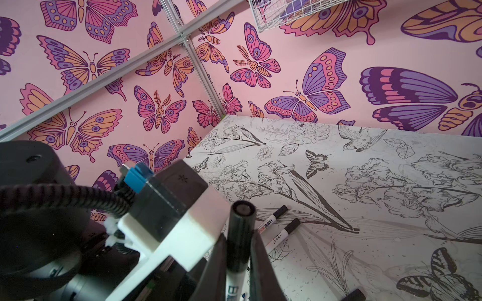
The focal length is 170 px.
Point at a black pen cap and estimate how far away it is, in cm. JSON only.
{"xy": [243, 209], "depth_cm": 8.2}
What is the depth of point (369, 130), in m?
0.446
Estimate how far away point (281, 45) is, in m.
0.491
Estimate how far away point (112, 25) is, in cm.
57.5
